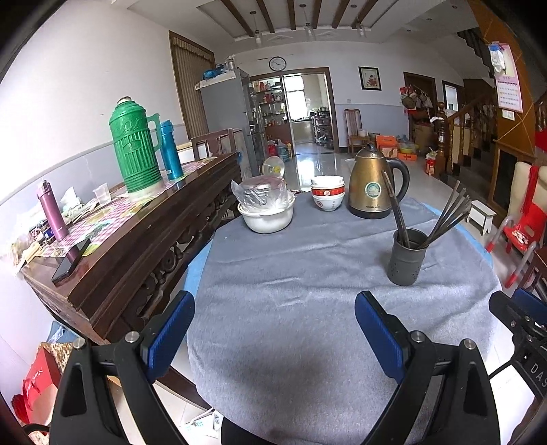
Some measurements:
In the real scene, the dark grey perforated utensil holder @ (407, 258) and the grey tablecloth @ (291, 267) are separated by 272 millimeters, point to point.
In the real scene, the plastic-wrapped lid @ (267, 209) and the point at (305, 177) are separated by 2659 millimeters, point to point.
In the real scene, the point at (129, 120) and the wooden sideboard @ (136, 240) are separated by 370 millimeters, point to point.
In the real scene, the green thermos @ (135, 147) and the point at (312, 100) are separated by 4804 millimeters, point to point.
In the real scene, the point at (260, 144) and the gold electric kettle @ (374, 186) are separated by 3210 millimeters, point to point.
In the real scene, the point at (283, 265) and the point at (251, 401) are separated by 329 millimeters, point to point.
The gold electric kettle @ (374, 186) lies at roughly 581 millimeters from the camera.
